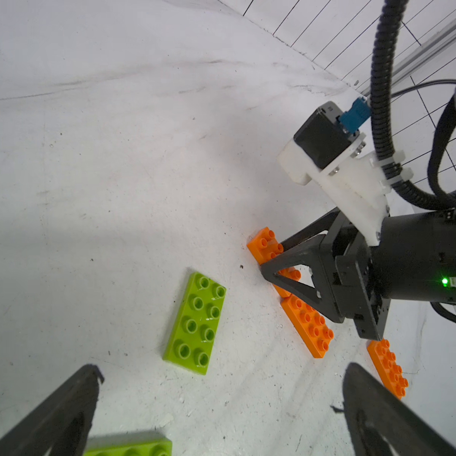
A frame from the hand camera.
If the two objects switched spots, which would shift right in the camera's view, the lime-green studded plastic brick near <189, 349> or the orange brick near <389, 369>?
The lime-green studded plastic brick.
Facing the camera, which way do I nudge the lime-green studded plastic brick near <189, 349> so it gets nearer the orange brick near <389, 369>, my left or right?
Left.
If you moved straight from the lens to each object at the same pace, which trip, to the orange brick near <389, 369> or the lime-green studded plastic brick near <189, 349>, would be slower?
The orange brick.
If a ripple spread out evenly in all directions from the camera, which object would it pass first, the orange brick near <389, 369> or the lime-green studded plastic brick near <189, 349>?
The lime-green studded plastic brick.
